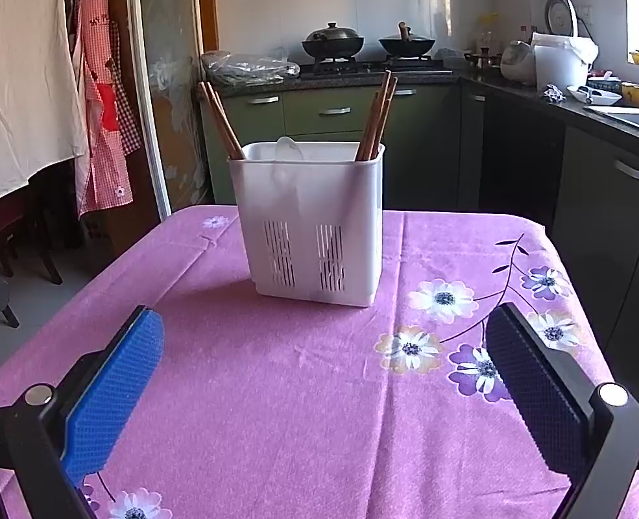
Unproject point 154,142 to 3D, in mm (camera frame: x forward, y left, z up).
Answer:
(1271, 582, 395)

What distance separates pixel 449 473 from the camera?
0.791 ft

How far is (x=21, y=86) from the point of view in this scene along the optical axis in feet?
2.963

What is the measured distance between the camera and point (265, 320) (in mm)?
407

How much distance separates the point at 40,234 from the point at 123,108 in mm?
1061

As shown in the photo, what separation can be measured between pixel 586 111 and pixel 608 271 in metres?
0.445

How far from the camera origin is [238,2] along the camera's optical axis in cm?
194.0

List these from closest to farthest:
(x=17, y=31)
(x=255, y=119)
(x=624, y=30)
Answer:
(x=17, y=31) → (x=624, y=30) → (x=255, y=119)

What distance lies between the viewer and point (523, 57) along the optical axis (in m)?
1.277

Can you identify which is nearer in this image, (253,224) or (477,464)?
(477,464)

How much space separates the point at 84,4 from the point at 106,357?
57.98 inches

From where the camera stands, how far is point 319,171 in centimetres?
34.2

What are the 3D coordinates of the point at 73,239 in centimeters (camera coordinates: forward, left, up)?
(211.0, 149.6, 7.2)

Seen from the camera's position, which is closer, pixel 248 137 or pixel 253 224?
pixel 253 224

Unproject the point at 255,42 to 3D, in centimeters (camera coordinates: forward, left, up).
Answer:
(205.4, 37.9, 124.8)

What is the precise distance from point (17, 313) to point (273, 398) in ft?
6.258

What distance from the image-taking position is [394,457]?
0.260m

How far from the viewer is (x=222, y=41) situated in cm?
204.6

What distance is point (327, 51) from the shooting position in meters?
1.816

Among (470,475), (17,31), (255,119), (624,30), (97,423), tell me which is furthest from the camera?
(255,119)

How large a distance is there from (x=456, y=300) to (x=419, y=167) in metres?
1.658

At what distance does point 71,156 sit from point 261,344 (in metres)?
1.208

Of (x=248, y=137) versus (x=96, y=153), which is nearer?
(x=96, y=153)
